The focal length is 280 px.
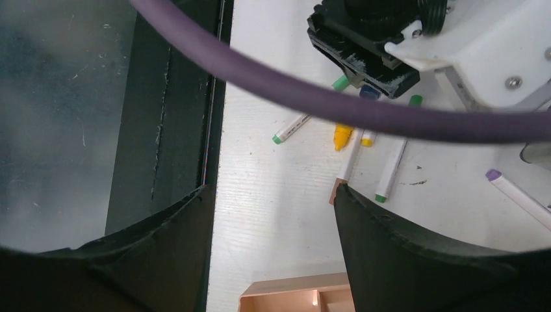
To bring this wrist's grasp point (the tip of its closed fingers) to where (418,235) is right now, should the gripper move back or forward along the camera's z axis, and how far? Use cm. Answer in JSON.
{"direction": "back", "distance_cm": 6.9}

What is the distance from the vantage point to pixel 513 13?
117 millimetres

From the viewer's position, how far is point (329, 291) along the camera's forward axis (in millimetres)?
283

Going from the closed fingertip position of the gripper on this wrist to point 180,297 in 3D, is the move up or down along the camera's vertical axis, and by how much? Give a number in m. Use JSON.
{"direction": "down", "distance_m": 0.030}

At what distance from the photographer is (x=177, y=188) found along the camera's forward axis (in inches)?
14.28

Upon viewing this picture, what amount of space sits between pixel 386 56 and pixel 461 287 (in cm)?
14.4

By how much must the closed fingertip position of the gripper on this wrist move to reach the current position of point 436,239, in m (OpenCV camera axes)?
(0.046, 0.005, -0.072)

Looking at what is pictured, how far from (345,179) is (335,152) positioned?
0.034 metres

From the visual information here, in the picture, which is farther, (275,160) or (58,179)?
(58,179)

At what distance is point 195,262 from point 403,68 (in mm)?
161

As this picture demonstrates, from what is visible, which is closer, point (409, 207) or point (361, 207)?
point (361, 207)

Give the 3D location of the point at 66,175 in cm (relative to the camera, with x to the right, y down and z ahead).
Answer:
(-30.5, 2.4, 40.5)

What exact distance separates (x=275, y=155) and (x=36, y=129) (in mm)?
381

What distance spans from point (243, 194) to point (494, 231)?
0.269m

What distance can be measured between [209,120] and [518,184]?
35.0 centimetres

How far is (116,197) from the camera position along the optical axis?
380 mm

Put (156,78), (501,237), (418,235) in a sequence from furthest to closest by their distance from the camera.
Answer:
(156,78) → (501,237) → (418,235)

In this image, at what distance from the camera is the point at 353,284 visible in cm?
11.4

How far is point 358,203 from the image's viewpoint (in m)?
0.112

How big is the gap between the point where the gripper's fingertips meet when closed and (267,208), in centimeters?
18.9

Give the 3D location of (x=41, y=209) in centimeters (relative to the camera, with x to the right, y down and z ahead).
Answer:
(-34.3, 7.5, 40.7)

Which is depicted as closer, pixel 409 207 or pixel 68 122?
pixel 409 207

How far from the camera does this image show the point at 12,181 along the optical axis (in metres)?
0.425

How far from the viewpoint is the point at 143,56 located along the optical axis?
395 mm

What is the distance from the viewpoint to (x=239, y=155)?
0.348m

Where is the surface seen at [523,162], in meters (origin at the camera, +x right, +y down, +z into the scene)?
(0.250, 0.004, 0.281)

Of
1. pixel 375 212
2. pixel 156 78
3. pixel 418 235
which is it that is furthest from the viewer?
pixel 156 78
